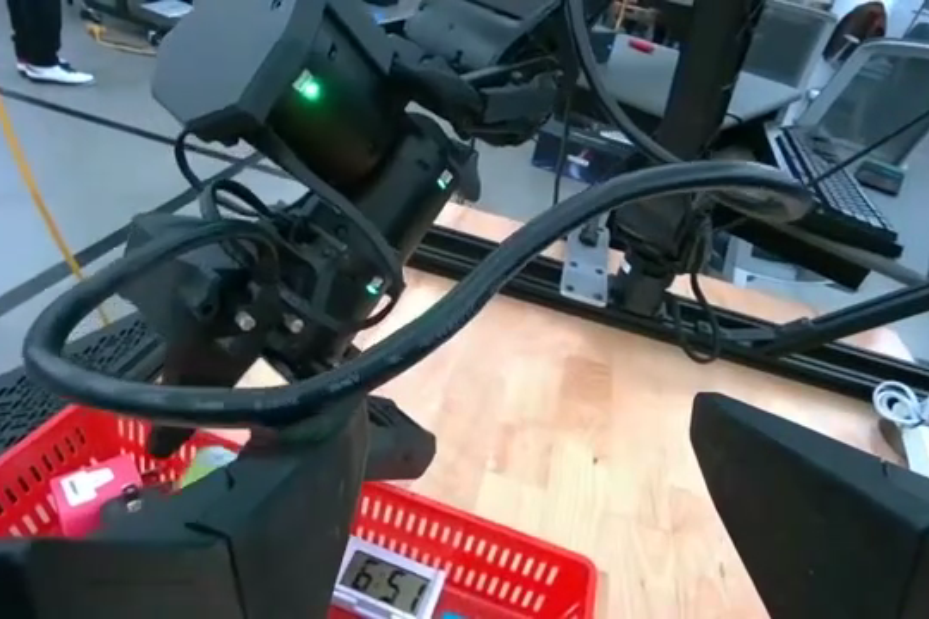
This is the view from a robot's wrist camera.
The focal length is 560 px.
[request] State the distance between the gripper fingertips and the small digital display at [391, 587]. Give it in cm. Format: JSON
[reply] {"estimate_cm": 24.4}
